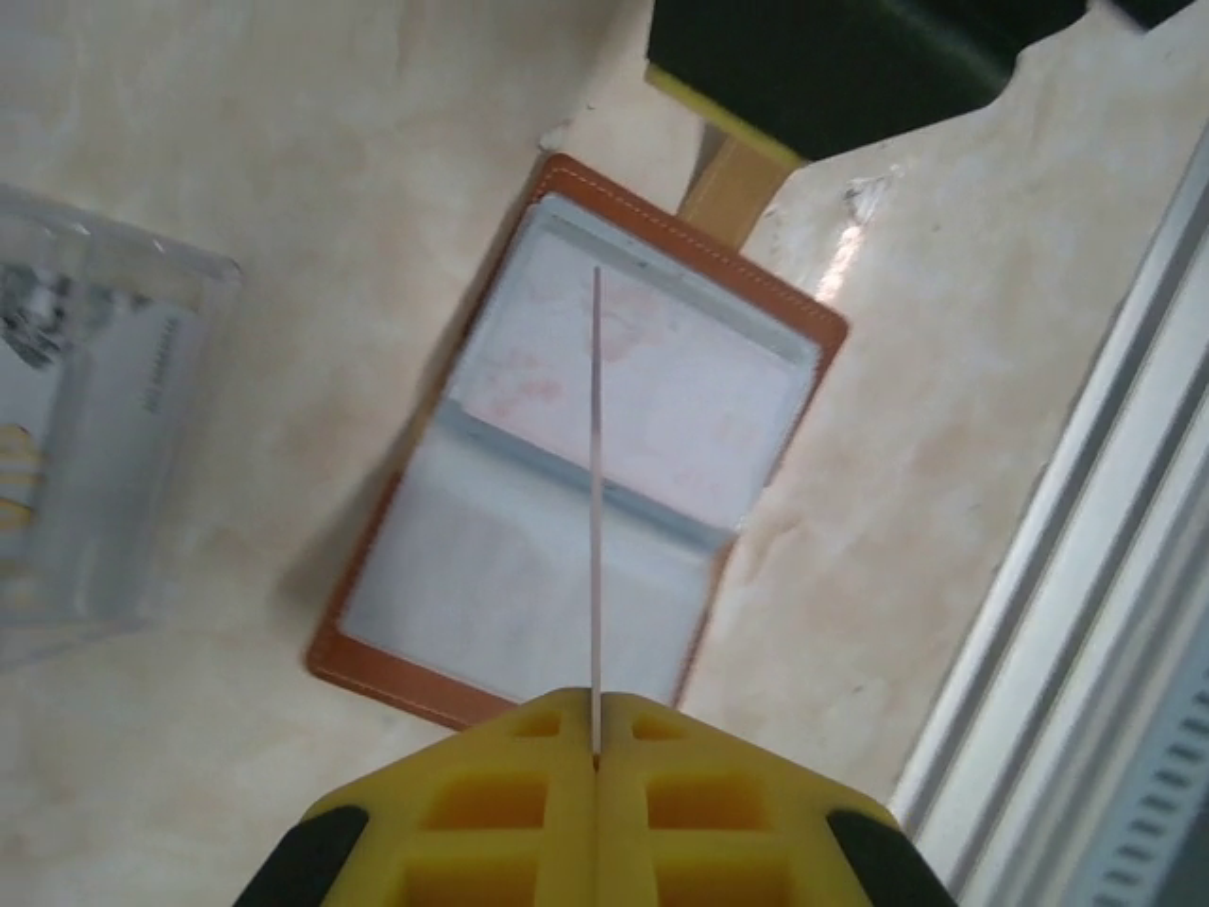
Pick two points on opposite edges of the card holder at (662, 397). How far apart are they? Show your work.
Physical size ≈ 10.1 cm
Opposite edges: (422, 406), (730, 551)
Size in the image = √((730 − 422)² + (551 − 406)²) = 340 px
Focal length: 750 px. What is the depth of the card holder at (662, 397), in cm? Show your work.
Depth = focal length × physical size ÷ size in the image = 750 × 10.1 ÷ 340 = 22.3 cm
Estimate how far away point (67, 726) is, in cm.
20.9
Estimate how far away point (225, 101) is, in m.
0.193
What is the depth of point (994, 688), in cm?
26.1
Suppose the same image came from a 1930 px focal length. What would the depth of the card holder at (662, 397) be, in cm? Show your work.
Depth = focal length × physical size ÷ size in the image = 1930 × 10.1 ÷ 340 = 57.3 cm
